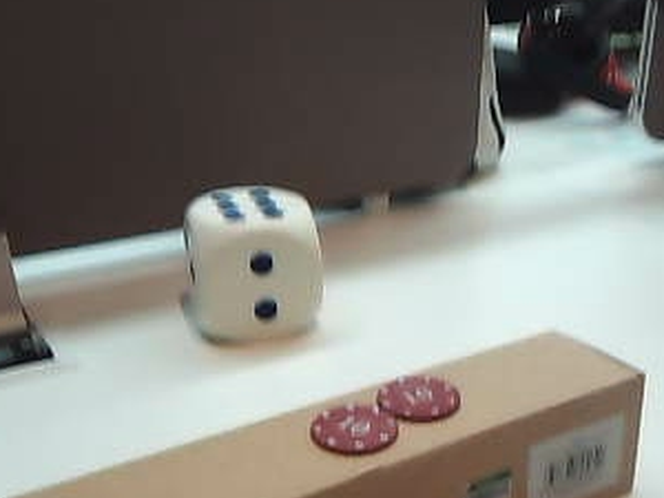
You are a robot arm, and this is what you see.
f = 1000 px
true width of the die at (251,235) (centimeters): 9
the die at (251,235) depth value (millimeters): 633
